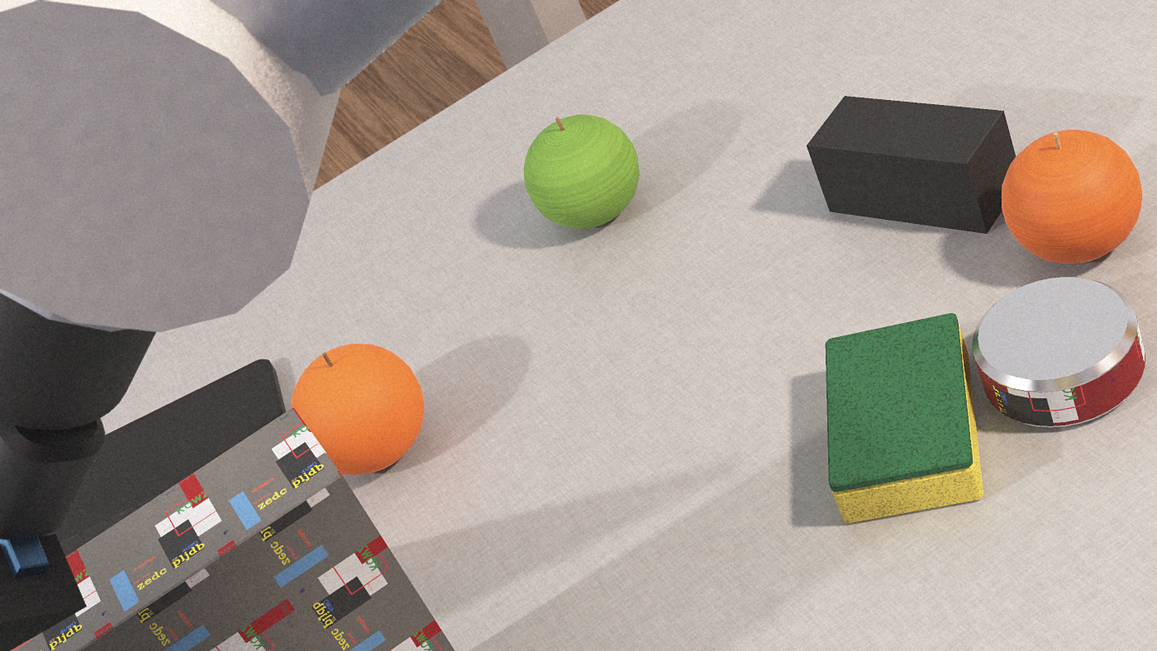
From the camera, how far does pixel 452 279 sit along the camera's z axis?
1239mm

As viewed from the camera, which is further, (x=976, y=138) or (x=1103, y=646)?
(x=976, y=138)

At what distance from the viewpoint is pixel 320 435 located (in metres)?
1.076

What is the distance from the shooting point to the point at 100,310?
1.615 ft

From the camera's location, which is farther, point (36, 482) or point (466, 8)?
point (466, 8)

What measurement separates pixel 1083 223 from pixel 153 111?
0.659 m

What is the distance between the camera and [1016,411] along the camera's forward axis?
3.106 ft

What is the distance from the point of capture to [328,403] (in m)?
1.071

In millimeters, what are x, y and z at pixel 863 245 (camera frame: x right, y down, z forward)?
(173, -49, 1110)

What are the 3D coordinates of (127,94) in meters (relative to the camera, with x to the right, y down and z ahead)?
(-0.110, -0.056, 0.445)

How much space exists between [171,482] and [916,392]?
488 mm

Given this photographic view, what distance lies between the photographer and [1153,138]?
1.087 meters

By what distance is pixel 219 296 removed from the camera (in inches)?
19.15

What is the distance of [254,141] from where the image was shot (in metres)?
0.452

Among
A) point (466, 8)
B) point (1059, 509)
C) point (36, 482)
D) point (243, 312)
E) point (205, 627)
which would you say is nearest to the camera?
point (36, 482)

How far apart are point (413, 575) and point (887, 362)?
29.3cm

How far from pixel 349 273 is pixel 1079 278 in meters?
0.535

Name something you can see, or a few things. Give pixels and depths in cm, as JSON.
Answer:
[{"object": "box", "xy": [913, 162], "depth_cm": 106.8}]
